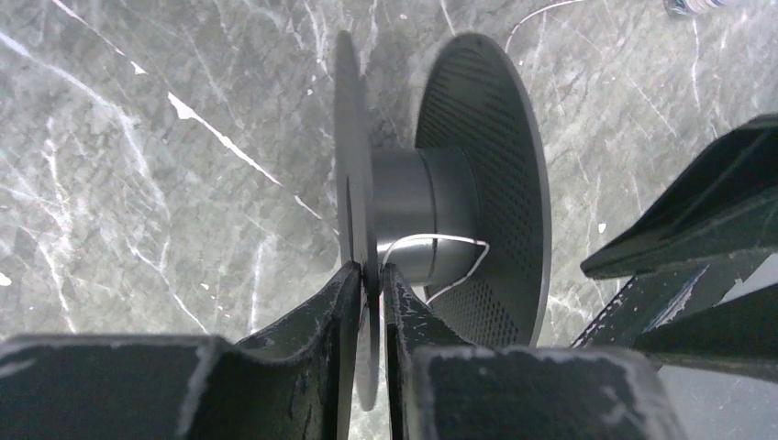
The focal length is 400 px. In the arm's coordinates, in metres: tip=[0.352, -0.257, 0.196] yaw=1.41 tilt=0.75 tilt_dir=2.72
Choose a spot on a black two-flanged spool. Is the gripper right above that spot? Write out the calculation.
Black two-flanged spool: pixel (461, 187)
Where the gripper would land: (371, 268)
Error right in the image: about 0.053 m
Error up in the image: about 0.027 m
Image right, in the arm's axes = (cos(yaw), sin(yaw)) = (cos(1.41), sin(1.41)) = (0.160, 0.987)
Image up, in the arm's axes = (-sin(yaw), cos(yaw)) = (-0.987, 0.160)
Move = error right * image right + error up * image up = 0.053 * (0.160, 0.987) + 0.027 * (-0.987, 0.160) = (-0.018, 0.057) m
New position = tip + move = (0.352, -0.257) + (-0.018, 0.057) = (0.334, -0.200) m
Distance to move = sqrt((-0.018)^2 + 0.057^2) = 0.060 m
Lined up (within 0.02 m)? 0.060 >= 0.02, so no
